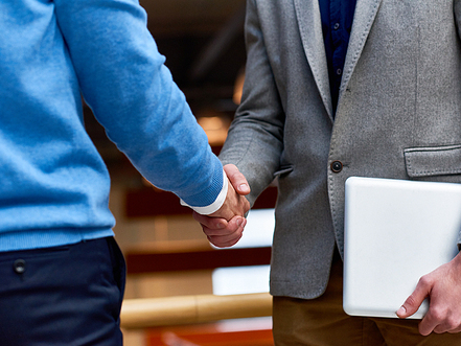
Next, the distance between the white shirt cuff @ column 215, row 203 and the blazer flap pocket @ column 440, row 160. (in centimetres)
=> roughly 42.9 centimetres
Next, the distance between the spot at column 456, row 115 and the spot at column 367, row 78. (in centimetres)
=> roughly 18.1 centimetres
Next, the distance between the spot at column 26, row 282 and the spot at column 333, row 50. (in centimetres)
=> roughly 79.2 centimetres
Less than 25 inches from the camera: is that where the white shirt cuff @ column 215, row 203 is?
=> no
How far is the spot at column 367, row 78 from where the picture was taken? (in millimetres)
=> roughly 1497 millimetres
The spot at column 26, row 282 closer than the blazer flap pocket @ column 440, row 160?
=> yes
